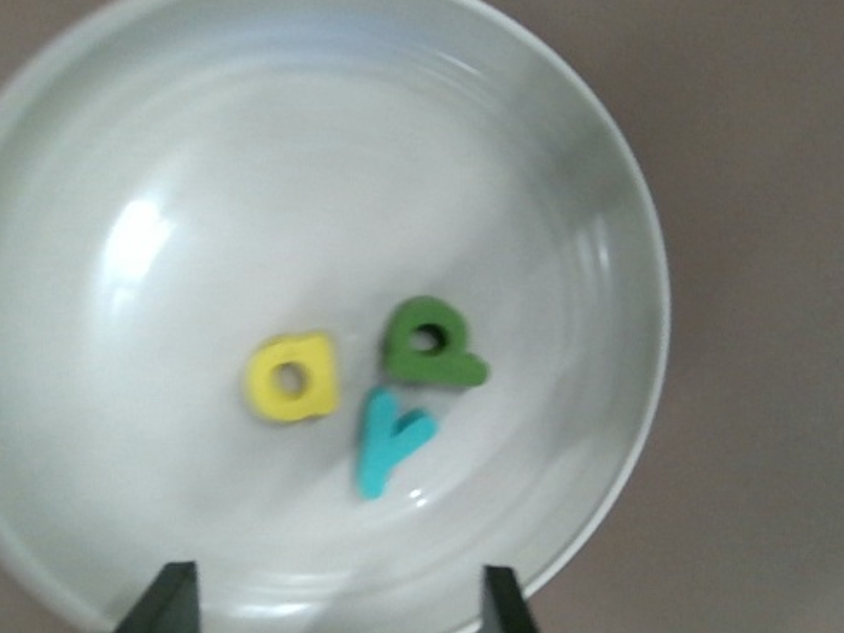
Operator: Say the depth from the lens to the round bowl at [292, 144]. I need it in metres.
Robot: 0.182 m
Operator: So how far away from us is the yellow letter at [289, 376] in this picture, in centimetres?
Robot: 19.9 cm
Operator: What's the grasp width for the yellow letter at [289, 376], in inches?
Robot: 1.0 in
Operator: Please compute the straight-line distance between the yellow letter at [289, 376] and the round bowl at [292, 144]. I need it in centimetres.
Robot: 6.7 cm
